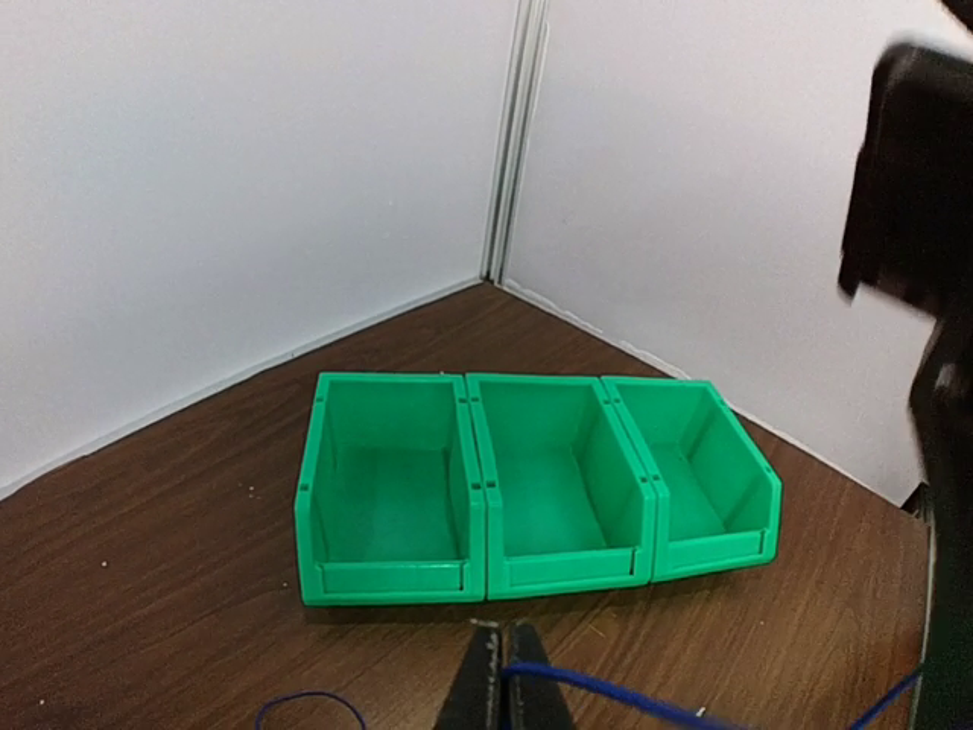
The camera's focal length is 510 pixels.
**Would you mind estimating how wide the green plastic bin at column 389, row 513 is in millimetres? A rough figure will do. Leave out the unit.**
120

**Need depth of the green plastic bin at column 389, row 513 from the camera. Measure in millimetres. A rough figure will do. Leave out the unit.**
391

